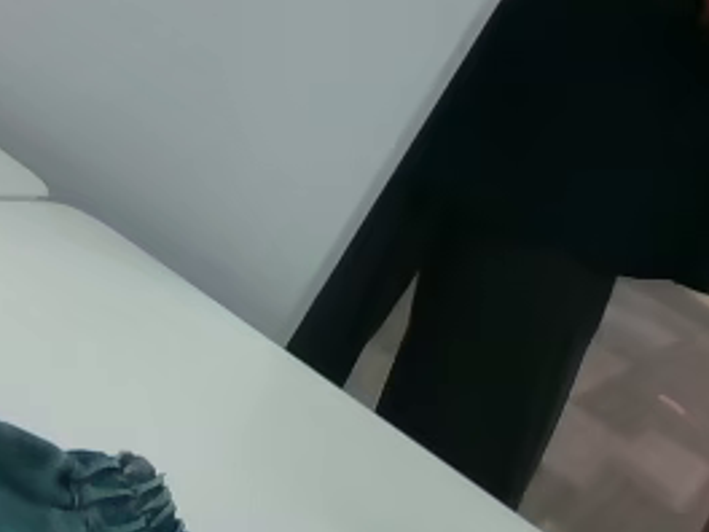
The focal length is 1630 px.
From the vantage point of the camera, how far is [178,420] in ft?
2.139

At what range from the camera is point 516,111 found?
1.350m

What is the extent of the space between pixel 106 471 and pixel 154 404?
0.174m

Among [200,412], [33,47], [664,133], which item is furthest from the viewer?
[664,133]

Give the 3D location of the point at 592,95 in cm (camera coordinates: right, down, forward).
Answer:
(18.7, -13.5, 133.1)

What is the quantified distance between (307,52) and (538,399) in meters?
0.614

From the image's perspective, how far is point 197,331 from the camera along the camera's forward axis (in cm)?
77.5

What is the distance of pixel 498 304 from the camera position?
139.2 centimetres

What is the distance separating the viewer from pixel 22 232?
2.510 ft

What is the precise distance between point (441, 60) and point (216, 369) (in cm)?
23.2

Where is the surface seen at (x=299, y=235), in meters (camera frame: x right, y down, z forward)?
(-0.030, -0.017, 0.893)

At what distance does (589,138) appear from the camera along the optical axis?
4.391 feet

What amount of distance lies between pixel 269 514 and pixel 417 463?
17.4 cm

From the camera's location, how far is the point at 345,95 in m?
0.885

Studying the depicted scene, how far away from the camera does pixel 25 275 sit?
0.710 meters

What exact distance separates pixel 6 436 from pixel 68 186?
49.8 cm

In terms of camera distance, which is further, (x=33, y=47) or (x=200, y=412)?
(x=33, y=47)

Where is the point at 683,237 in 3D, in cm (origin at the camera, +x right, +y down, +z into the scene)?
(26.5, -2.2, 136.2)

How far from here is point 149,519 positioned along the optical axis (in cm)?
48.2

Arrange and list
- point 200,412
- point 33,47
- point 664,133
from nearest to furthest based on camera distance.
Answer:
point 200,412, point 33,47, point 664,133

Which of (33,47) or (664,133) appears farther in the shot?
(664,133)

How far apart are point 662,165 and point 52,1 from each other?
1.897 ft
